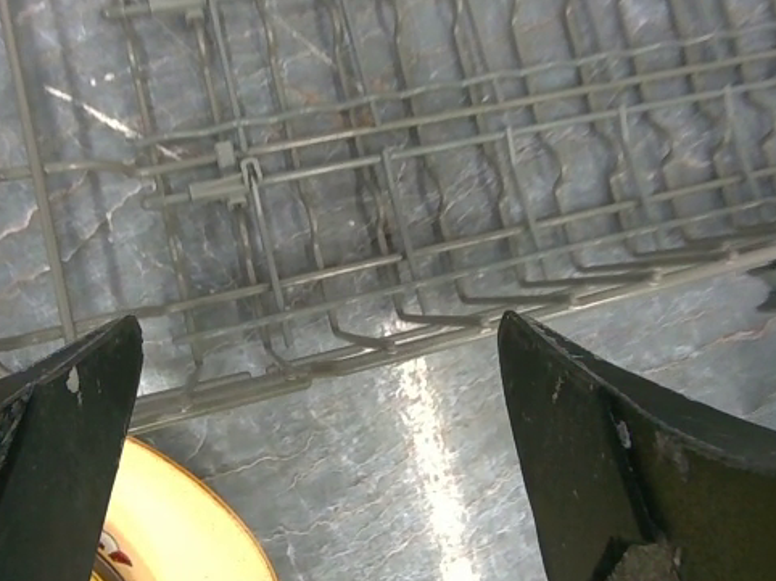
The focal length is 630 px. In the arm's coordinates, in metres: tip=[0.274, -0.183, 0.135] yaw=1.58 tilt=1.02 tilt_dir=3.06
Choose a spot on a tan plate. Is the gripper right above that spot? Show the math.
Tan plate: at (185, 556)
Spot straight below the gripper: (283, 335)
Offset right in the picture: about -0.038 m
Offset up in the picture: about -0.083 m
Picture right, in the arm's axes = (cos(yaw), sin(yaw)) = (cos(1.58), sin(1.58)) = (-0.009, 1.000)
Picture up, in the arm's axes = (-sin(yaw), cos(yaw)) = (-1.000, -0.009)
Move = offset right * picture right + offset up * picture up = -0.038 * (-0.009, 1.000) + (-0.083) * (-1.000, -0.009) = (0.083, -0.037) m
Goal = tip + move = (0.274, -0.183) + (0.083, -0.037) = (0.357, -0.220) m
Length of the move = sqrt(0.083^2 + (-0.037)^2) = 0.091 m
Lined up (within 0.02 m)? 0.091 >= 0.02, so no
